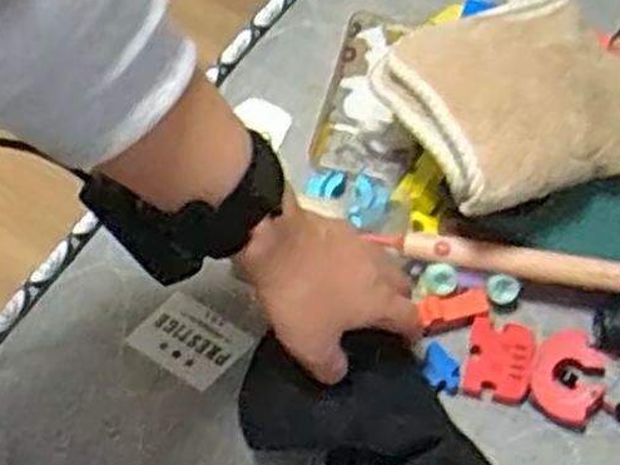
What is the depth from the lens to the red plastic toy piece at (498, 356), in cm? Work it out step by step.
Edges: (511, 321), (496, 402)
True size across the view ≈ 5.2 cm
Size in the image = √((511 - 496)² + (402 - 321)²) = 82 px
Focal length ≈ 930 px
Depth = focal length × true size / size in the image = 930 × 5.2 / 82 = 59.0 cm
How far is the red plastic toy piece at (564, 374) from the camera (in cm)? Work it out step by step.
Edges: (569, 330), (570, 429)
True size across the view ≈ 6.1 cm
Size in the image = √((570 - 569)² + (429 - 330)²) = 99 px
Depth = focal length × true size / size in the image = 930 × 6.1 / 99 = 57.3 cm
